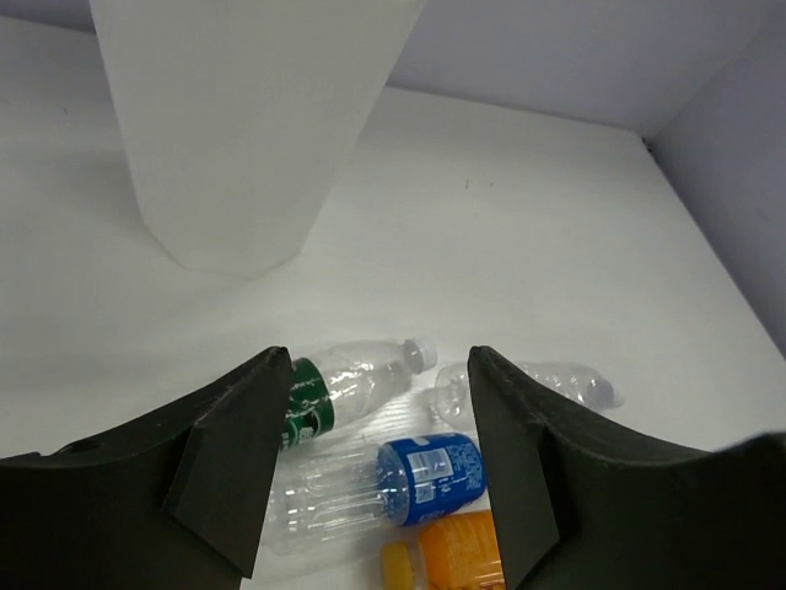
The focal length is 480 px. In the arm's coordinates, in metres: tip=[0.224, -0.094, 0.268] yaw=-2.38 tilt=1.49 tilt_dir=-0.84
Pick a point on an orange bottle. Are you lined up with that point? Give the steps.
Orange bottle: pixel (455, 556)
Going straight down, the gripper lands at: (269, 513)
Gap right in the picture ≈ 0.125 m
Gap up in the picture ≈ -0.031 m
Picture right, in the arm's axes = (cos(yaw), sin(yaw)) = (cos(-2.38), sin(-2.38)) = (-0.724, -0.690)
Picture up, in the arm's axes = (-sin(yaw), cos(yaw)) = (0.690, -0.724)
Move = gap right × picture right + gap up × picture up = 0.125 × (-0.724, -0.690) + (-0.031) × (0.690, -0.724) = (-0.112, -0.064) m
New position = tip + move = (0.224, -0.094) + (-0.112, -0.064) = (0.112, -0.158) m
Distance to move = √((-0.112)² + (-0.064)²) = 0.129 m
Lined up (within 0.02 m)? 0.129 ≥ 0.02, so no
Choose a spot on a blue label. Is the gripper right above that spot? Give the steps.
Blue label: pixel (443, 464)
Going straight down, the gripper lands at: (269, 513)
Gap right in the picture ≈ 0.118 m
Gap up in the picture ≈ 0.031 m
Picture right, in the arm's axes = (cos(yaw), sin(yaw)) = (cos(-2.38), sin(-2.38)) = (-0.724, -0.690)
Picture up, in the arm's axes = (-sin(yaw), cos(yaw)) = (0.690, -0.724)
Move = gap right × picture right + gap up × picture up = 0.118 × (-0.724, -0.690) + 0.031 × (0.690, -0.724) = (-0.064, -0.104) m
New position = tip + move = (0.224, -0.094) + (-0.064, -0.104) = (0.160, -0.198) m
Distance to move = √((-0.064)² + (-0.104)²) = 0.122 m
Lined up (within 0.02 m)? 0.122 ≥ 0.02, so no
